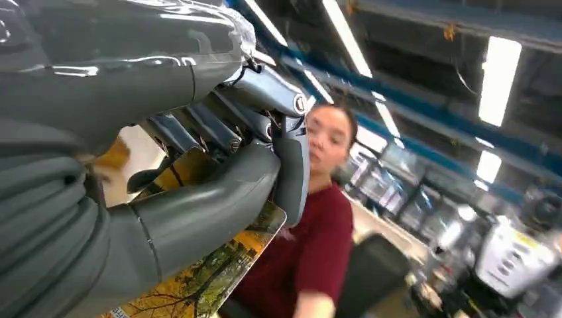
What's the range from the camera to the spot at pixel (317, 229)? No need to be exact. Around 69 cm
